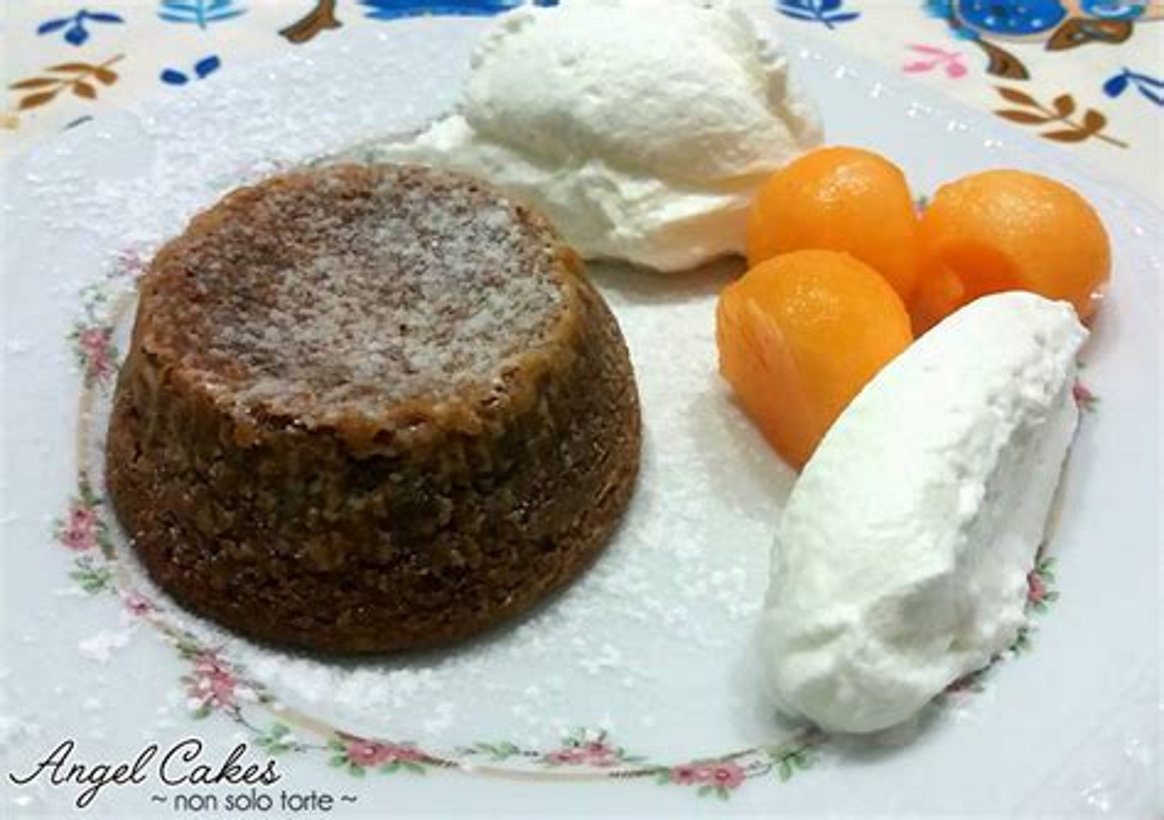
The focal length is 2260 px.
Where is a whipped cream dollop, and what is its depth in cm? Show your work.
Location: (924, 519)
Edge pixels: (811, 720), (1042, 298)
Span in the image = √((1042 − 811)² + (720 − 298)²) = 481 px
Real span ≈ 6.1 cm
Depth = focal length × real span ÷ span in the image = 2260 × 6.1 ÷ 481 = 28.7 cm
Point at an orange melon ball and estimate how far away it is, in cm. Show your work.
Location: (806, 342)
Edge pixels: (760, 428), (853, 259)
Span in the image = √((853 − 760)² + (428 − 259)²) = 193 px
Real span ≈ 2.8 cm
Depth = focal length × real span ÷ span in the image = 2260 × 2.8 ÷ 193 = 32.8 cm
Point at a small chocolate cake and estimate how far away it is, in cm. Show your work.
Location: (369, 411)
Edge pixels: (109, 435), (634, 386)
Span in the image = √((634 − 109)² + (435 − 386)²) = 527 px
Real span ≈ 7.0 cm
Depth = focal length × real span ÷ span in the image = 2260 × 7.0 ÷ 527 = 30.0 cm
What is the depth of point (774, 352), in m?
0.324
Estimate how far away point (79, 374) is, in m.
0.333
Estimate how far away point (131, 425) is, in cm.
30.8
